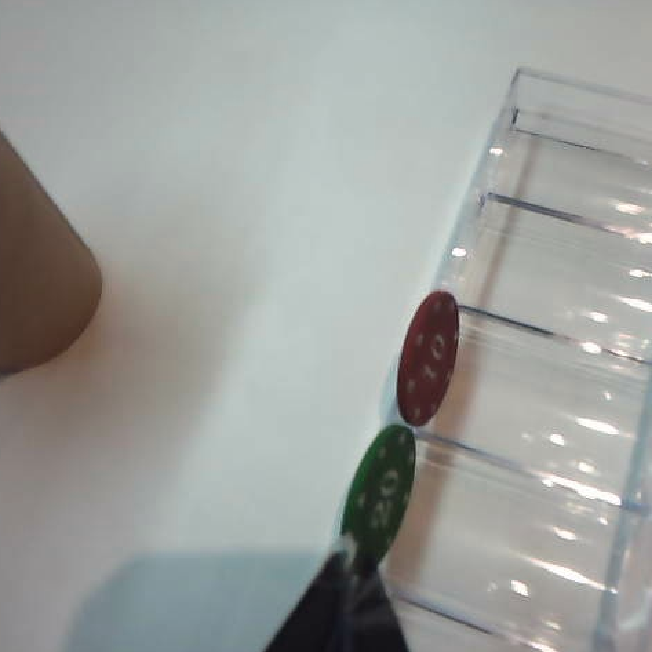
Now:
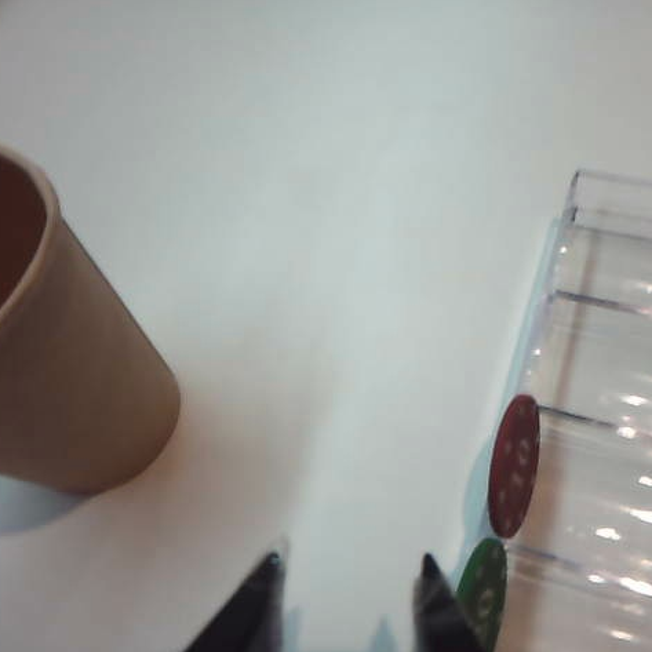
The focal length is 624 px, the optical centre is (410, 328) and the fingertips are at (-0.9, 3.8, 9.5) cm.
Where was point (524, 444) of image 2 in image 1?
[439, 339]
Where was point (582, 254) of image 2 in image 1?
[519, 158]
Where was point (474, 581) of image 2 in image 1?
[375, 461]
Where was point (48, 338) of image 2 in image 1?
out of view
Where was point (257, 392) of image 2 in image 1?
[179, 283]
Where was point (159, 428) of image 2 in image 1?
[77, 312]
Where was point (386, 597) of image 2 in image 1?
[299, 478]
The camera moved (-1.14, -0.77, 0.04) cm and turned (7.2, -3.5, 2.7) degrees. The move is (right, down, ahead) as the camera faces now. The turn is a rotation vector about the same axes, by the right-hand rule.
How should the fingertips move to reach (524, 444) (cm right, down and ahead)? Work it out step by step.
Same point in image 1: (439, 339)
Lens distortion: small
Corrected for the turn = (439, 339) rotated by (-7.2, 3.5, -2.7) degrees = (480, 416)
Shift in x = 480 − 524 = -44 px
Pixels from centre = 480 − 410 = 70 px
Depth = (focal length × move right − pixels from centre × move ahead) ÷ shift = (624 × (-1.14) − 70 × 0.04) ÷ (-44) = (-711.36 − 2.8) ÷ (-44) = -714.16 ÷ (-44) = 16.2 cm
Right of the camera = (x − centre x) × depth ÷ focal length = (524 − 410) × 16.2 ÷ 624 = 3.0 cm
Down from the camera = (y − centre y) × depth ÷ focal length = (444 − 328) × 16.2 ÷ 624 = 3.0 cm
Offset = (right, down, depth) − fingertips = (3.0, 3.0, 16.2) − (-0.9, 3.8, 9.5) = (3.9, -0.8, 6.7) cm
Between the fingers? no
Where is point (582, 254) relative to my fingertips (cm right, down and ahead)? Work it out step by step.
Same point in image 1: (519, 158)
Lens distortion: small
Corrected for the turn = (519, 158) rotated by (-7.2, 3.5, -2.7) degrees = (549, 233)
Shift in x = 549 − 582 = -33 px
Pixels from centre = 549 − 410 = 139 px
Depth = (focal length × move right − pixels from centre × move ahead) ÷ shift = (624 × (-1.14) − 139 × 0.04) ÷ (-33) = (-711.36 − 5.56) ÷ (-33) = -716.92 ÷ (-33) = 21.7 cm
Right of the camera = (x − centre x) × depth ÷ focal length = (582 − 410) × 21.7 ÷ 624 = 6.0 cm
Down from the camera = (y − centre y) × depth ÷ focal length = (254 − 328) × 21.7 ÷ 624 = -2.6 cm
Offset = (right, down, depth) − fingertips = (6.0, -2.6, 21.7) − (-0.9, 3.8, 9.5) = (6.9, -6.4, 12.2) cm
Between the fingers? no
